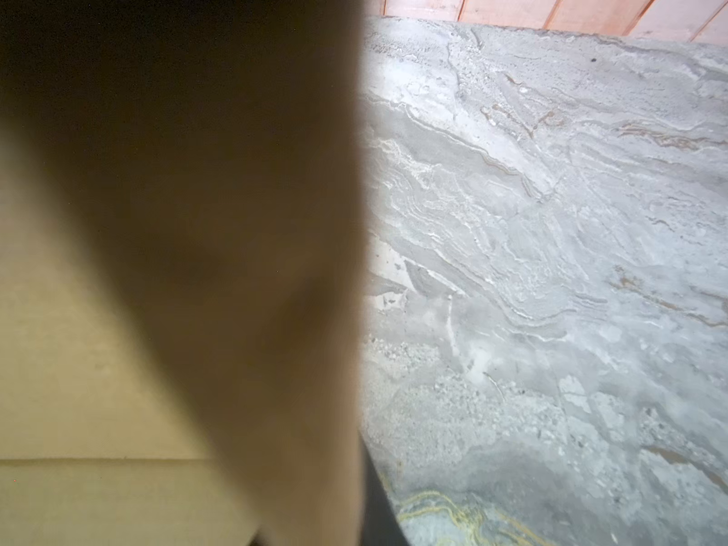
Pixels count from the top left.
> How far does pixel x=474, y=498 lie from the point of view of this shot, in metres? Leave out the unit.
0.145
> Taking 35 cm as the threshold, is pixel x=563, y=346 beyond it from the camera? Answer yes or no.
no
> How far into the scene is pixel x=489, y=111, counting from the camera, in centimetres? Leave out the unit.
23.1
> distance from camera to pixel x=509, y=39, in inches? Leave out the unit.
10.3
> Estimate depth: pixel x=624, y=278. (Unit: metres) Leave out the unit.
0.193
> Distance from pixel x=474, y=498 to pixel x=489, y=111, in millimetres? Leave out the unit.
225
